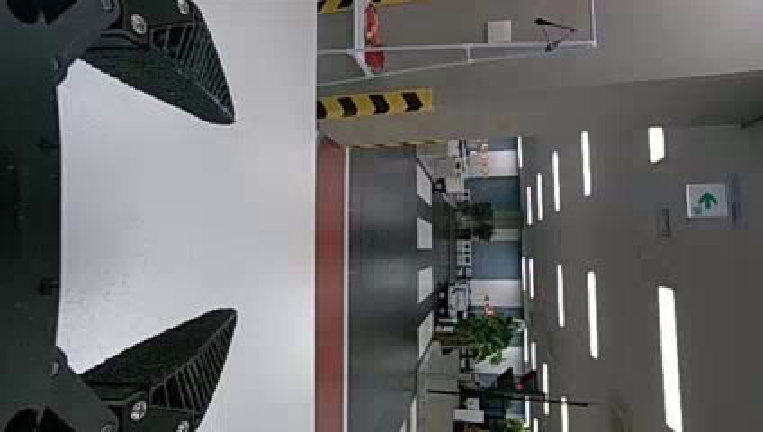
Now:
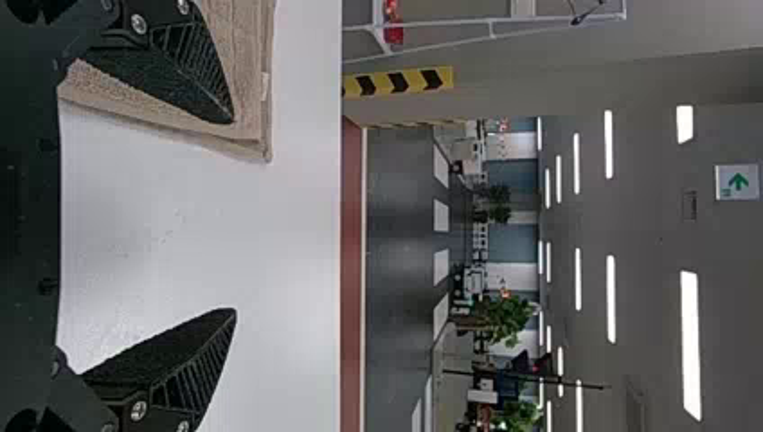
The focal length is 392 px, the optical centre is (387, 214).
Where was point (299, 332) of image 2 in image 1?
[270, 366]
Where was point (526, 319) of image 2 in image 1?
[510, 336]
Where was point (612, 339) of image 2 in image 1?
[595, 354]
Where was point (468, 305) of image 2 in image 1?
[453, 322]
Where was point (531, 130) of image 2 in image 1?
[512, 148]
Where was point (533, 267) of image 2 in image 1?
[517, 283]
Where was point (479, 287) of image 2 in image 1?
[464, 304]
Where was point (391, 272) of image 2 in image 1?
[375, 290]
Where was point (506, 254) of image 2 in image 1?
[490, 271]
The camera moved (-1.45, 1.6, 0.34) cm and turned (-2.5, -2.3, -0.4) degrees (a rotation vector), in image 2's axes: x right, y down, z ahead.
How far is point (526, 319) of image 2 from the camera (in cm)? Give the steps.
Same point in image 1: (510, 336)
Lens distortion: small
Without the rotation = (510, 336) rotated by (2.5, 2.3, 0.4) degrees = (525, 320)
Parallax in x = 525 − 526 = -1 px, too small to triangulate
Depth ≈ 817.0 cm
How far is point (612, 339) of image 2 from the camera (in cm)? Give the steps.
Same point in image 1: (595, 354)
Lens distortion: small
Without the rotation = (595, 354) rotated by (2.5, 2.3, 0.4) degrees = (611, 339)
Parallax in x = 611 − 612 = -1 px, too small to triangulate
Depth ≈ 569.1 cm
